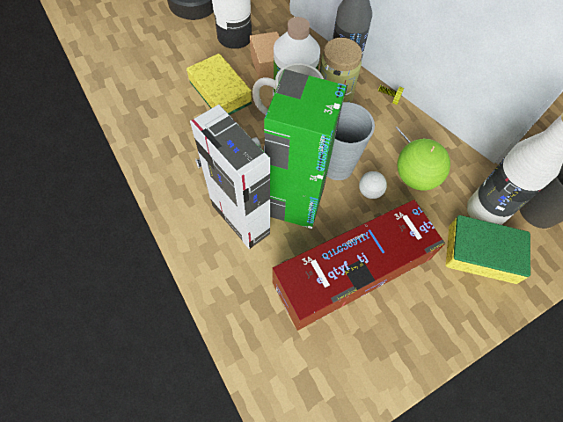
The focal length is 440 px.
The sponge at (219, 84) sits 68 cm from the camera.
The distance between the camera and the ball at (372, 185) comes out to 61 cm.
The jar at (342, 64) lies at roughly 62 cm from the camera.
